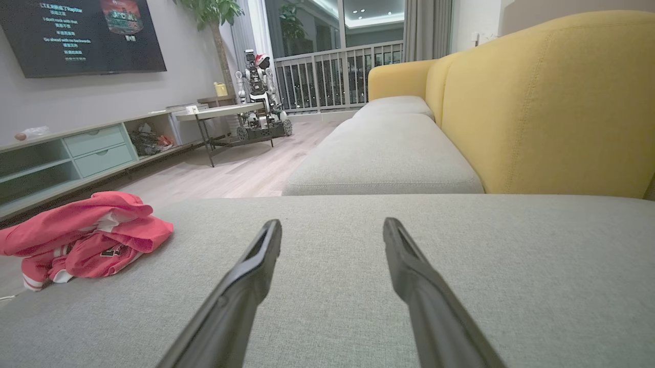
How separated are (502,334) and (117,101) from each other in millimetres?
3075

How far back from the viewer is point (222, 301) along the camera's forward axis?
6.8 cm

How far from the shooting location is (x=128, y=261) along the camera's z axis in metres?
0.36

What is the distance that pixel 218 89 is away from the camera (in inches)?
121.48

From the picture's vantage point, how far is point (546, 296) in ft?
0.78

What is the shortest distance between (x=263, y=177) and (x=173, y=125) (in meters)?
1.32

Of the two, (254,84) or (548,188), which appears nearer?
(548,188)

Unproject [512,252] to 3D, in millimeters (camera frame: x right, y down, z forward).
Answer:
(220, 58, 296)

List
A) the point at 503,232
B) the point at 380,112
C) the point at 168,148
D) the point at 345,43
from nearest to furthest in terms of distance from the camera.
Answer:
the point at 503,232 < the point at 380,112 < the point at 168,148 < the point at 345,43

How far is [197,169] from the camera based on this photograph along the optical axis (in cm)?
226.2

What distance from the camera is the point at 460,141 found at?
95.0 centimetres

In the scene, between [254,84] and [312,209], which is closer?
[312,209]

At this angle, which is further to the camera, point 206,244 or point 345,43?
point 345,43

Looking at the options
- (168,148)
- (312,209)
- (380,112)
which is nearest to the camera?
(312,209)

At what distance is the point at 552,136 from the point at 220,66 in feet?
13.16

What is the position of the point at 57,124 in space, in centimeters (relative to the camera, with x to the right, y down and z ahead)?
(-204.5, -60.1, 179.9)

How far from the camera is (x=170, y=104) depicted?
2.77 metres

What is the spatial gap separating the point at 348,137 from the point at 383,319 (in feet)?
2.89

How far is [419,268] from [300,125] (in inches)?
158.24

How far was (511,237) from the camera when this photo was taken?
321 millimetres

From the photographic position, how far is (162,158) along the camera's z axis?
9.296 ft

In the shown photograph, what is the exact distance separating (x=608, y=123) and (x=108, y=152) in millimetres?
2683

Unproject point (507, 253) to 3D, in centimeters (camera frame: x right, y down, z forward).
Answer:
(21.4, 5.8, 29.5)
